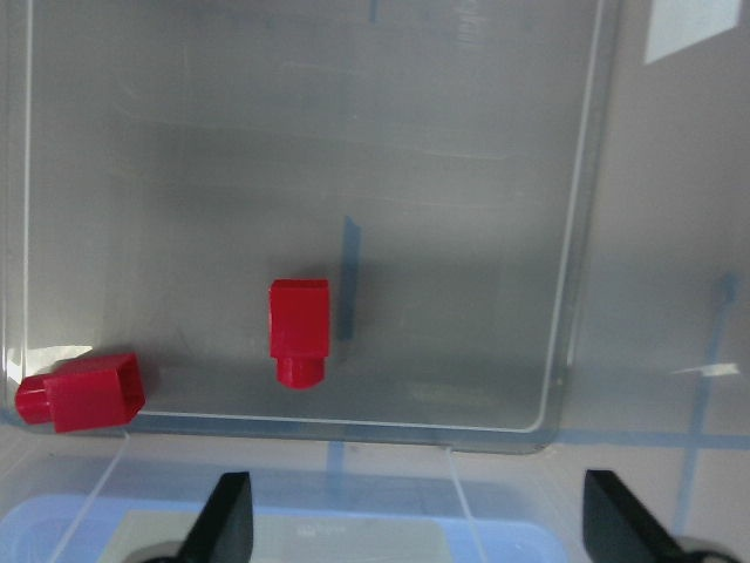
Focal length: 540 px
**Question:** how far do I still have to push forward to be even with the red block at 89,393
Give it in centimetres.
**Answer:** 12.0 centimetres

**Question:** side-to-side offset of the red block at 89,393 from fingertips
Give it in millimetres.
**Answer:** 162 millimetres left

